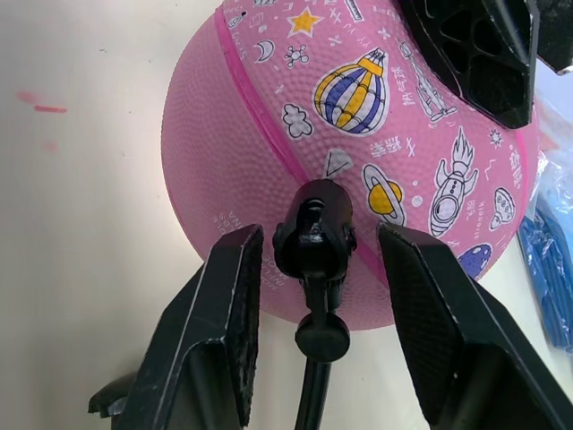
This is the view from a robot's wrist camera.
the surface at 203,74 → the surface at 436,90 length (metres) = 0.072
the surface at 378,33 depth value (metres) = 0.098
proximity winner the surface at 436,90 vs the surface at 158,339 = surface at 158,339
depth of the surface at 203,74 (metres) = 0.110
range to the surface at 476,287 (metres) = 0.065
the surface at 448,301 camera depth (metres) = 0.063
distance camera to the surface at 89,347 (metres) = 0.171
